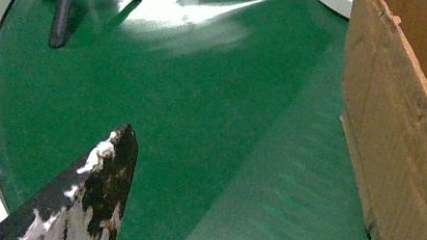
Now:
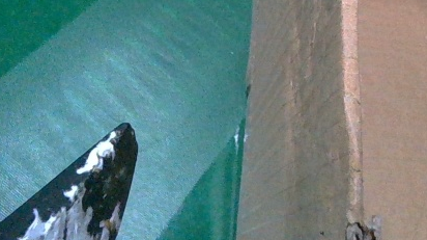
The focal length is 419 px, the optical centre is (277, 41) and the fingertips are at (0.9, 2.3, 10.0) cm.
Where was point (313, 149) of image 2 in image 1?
out of view
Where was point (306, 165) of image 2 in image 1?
out of view
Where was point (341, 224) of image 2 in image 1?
out of view
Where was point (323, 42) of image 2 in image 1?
out of view
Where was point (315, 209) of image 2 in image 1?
out of view
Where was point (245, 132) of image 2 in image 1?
out of view
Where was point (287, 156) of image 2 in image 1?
out of view
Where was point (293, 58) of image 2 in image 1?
[415, 177]
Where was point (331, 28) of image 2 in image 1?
out of view
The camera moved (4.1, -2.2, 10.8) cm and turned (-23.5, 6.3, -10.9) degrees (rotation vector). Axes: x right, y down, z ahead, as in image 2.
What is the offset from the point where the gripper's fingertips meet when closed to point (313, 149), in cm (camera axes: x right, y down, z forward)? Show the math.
In image 1: out of view, so can't triangulate
Depth by eye ~ 12.2 cm
Right of the camera = (x - centre x) * depth / focal length = (313 - 277) * 12.2 / 419 = 1.0 cm
Down from the camera = (y - centre y) * depth / focal length = (149 - 41) * 12.2 / 419 = 3.1 cm
From the fingertips = (right, down, depth) - fingertips = (1.0, 3.1, 12.2) - (0.9, 2.3, 10.0) = (0.1, 0.8, 2.2) cm
Between the fingers? no
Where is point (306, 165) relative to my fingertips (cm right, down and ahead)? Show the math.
In image 1: out of view, so can't triangulate
Depth by eye ~ 12.7 cm
Right of the camera = (x - centre x) * depth / focal length = (306 - 277) * 12.7 / 419 = 0.9 cm
Down from the camera = (y - centre y) * depth / focal length = (165 - 41) * 12.7 / 419 = 3.8 cm
From the fingertips = (right, down, depth) - fingertips = (0.9, 3.8, 12.7) - (0.9, 2.3, 10.0) = (0.0, 1.5, 2.7) cm
Between the fingers? no
